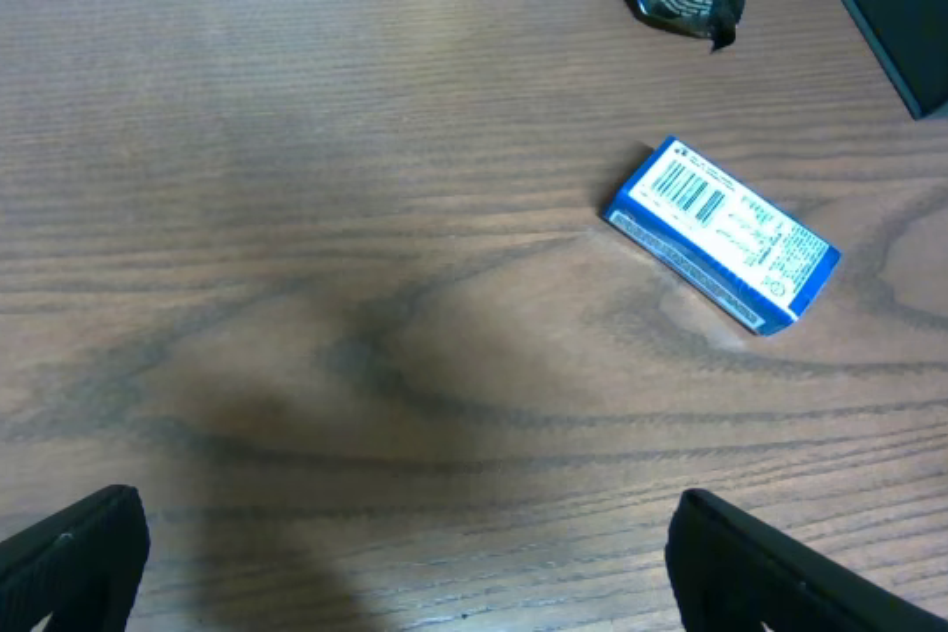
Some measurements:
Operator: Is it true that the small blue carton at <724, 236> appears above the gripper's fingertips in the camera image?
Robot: yes
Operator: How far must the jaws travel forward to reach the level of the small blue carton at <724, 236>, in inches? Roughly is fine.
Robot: approximately 5 inches
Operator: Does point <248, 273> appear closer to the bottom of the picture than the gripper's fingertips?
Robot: no
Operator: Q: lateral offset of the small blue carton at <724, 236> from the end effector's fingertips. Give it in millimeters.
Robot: 117 millimeters to the right
